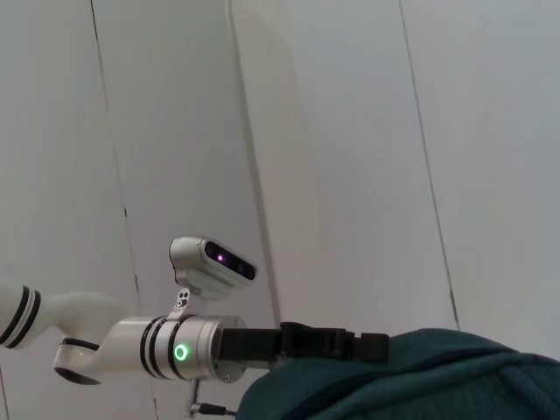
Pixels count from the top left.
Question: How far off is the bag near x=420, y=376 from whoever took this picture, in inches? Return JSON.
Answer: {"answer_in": 13.0}

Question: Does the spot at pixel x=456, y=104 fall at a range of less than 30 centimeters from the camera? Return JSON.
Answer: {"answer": false}

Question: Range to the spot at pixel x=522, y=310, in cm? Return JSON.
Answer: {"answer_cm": 63.5}

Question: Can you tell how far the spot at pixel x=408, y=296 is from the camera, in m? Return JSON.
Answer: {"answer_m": 0.847}

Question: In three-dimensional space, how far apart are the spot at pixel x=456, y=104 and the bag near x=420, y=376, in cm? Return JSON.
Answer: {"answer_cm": 42.4}

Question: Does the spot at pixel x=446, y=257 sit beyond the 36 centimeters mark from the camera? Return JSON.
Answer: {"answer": true}

